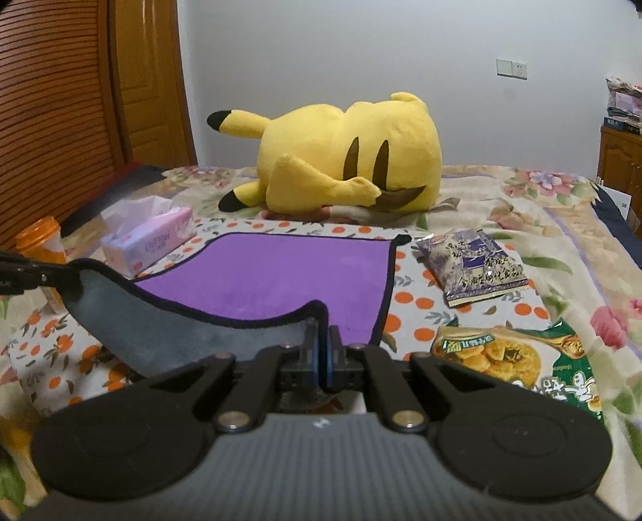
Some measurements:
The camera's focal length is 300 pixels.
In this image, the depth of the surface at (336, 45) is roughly one hundred twenty-seven centimetres.
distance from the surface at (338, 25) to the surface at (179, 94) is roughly one hundred eleven centimetres
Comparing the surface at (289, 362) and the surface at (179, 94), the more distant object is the surface at (179, 94).
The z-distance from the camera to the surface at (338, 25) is one hundred twenty centimetres.
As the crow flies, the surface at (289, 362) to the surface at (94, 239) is seventy-one centimetres.
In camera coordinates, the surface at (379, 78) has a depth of one hundred thirty-one centimetres.
